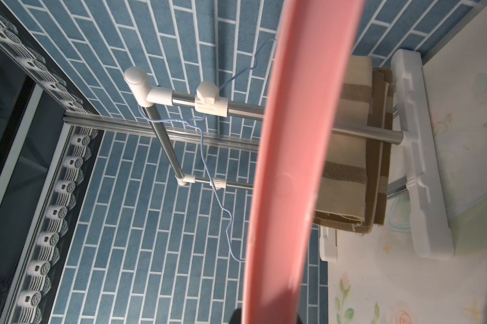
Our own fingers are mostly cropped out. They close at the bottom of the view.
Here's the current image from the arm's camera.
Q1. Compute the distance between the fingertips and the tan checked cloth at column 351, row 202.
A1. The fingertips are 0.315 meters from the tan checked cloth at column 351, row 202.

